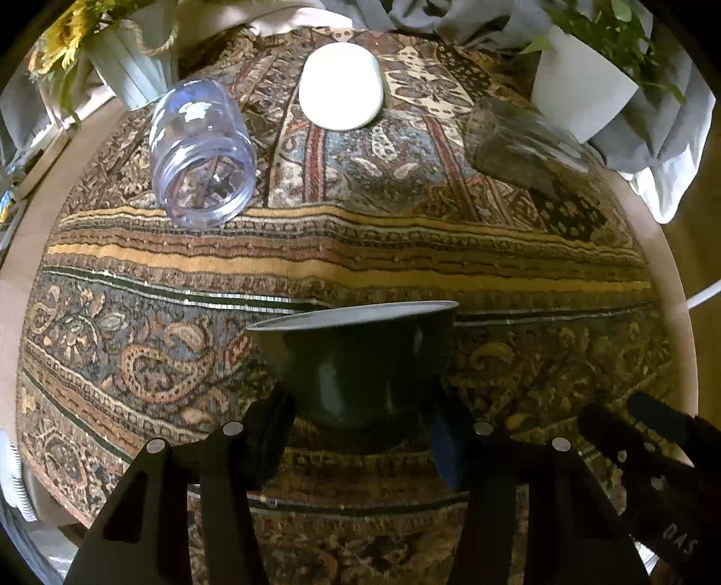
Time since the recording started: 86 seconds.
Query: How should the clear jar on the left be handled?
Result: Grip it gently around its sides and keep it from rolling off the table.
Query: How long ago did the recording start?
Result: 86 seconds ago
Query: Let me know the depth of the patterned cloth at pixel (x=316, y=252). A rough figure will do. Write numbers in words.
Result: fifteen centimetres
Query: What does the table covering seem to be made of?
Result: It seems to be made of woven fabric.
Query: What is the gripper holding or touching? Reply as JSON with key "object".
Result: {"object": "dark green bowl"}
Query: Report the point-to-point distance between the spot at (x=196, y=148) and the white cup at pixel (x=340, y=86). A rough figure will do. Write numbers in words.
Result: eleven centimetres
